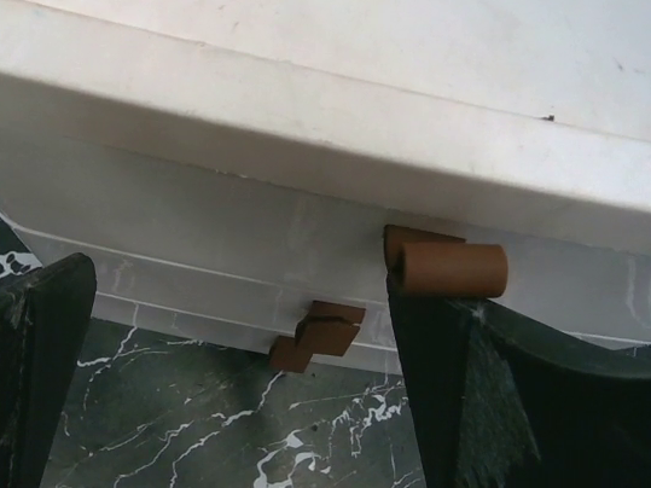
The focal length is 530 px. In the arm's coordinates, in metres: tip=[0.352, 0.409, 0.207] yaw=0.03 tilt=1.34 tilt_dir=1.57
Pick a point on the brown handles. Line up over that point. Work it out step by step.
Brown handles: pixel (447, 267)
Where the gripper would land: (237, 265)
Offset right in the picture ≈ 0.038 m
Offset up in the picture ≈ -0.016 m
Picture right, in the arm's axes = (cos(yaw), sin(yaw)) = (cos(0.03), sin(0.03)) = (1.000, 0.030)
Picture up, in the arm's axes = (-sin(yaw), cos(yaw)) = (-0.030, 1.000)
Move = offset right · picture right + offset up · picture up = 0.038 · (1.000, 0.030) + (-0.016) · (-0.030, 1.000) = (0.038, -0.015) m
Goal = tip + move = (0.352, 0.409) + (0.038, -0.015) = (0.390, 0.394) m
Length of the move = √(0.038² + (-0.015)²) = 0.041 m
Lined up to begin with (within 0.02 m)? 0.041 ≥ 0.02, so no
